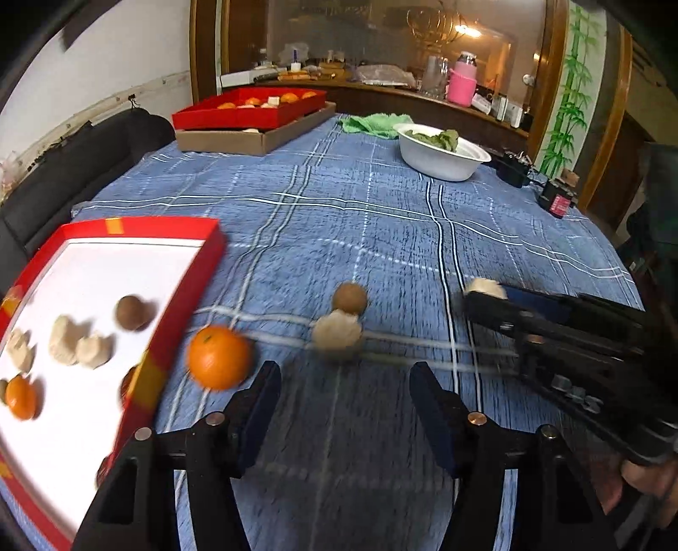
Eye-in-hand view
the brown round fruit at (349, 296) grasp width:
20 mm.
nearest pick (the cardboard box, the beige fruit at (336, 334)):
The beige fruit.
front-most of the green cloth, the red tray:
The red tray.
